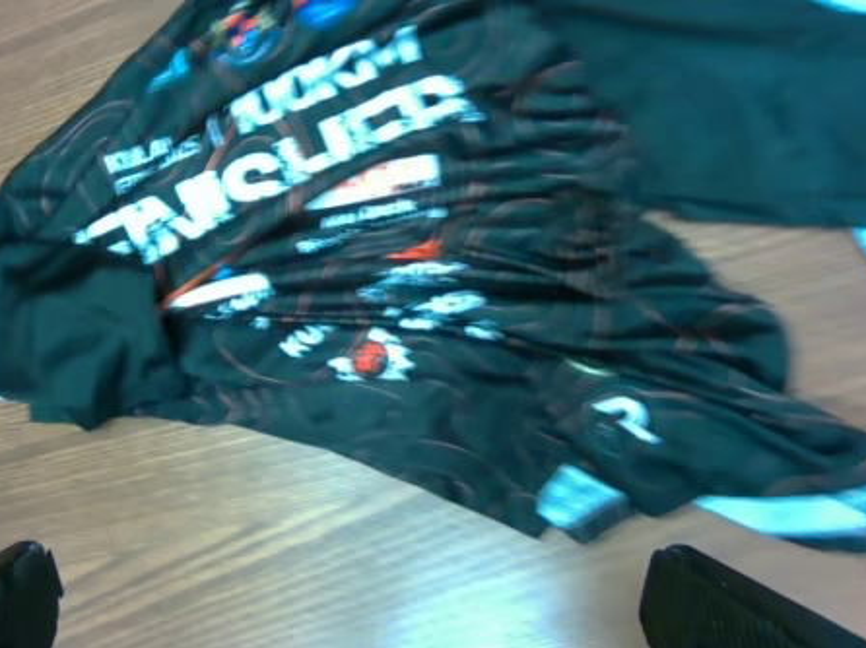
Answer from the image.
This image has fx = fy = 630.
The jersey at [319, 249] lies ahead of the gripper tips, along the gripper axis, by 328 millimeters.
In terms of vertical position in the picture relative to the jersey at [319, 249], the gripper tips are further down.
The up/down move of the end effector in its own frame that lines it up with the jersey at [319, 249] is 42 millimeters down.
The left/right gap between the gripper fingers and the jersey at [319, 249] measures 22 millimeters to the left.
